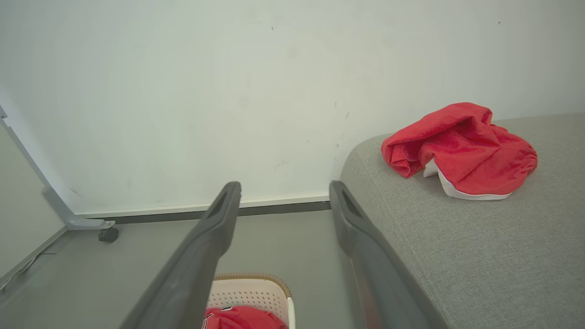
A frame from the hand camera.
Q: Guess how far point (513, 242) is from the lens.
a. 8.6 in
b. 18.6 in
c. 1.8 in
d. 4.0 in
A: a
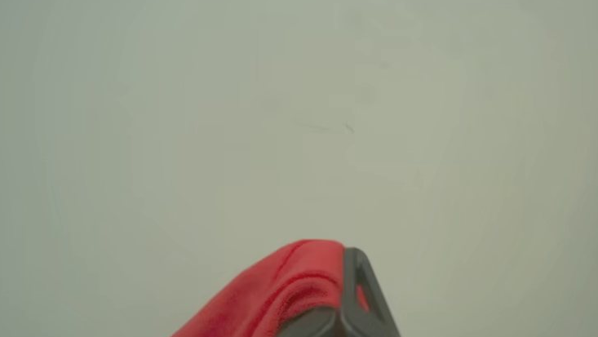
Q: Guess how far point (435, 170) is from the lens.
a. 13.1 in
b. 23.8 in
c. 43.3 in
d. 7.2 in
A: b
